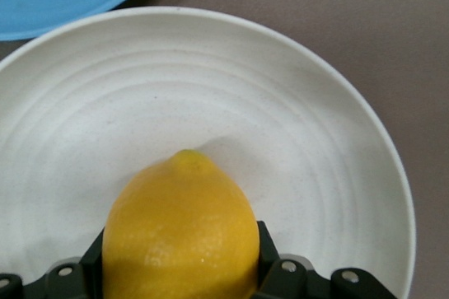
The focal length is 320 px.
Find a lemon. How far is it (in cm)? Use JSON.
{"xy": [181, 244], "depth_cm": 10.7}
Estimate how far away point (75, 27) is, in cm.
12.2
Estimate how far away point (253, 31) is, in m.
0.13
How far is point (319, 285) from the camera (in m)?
0.11
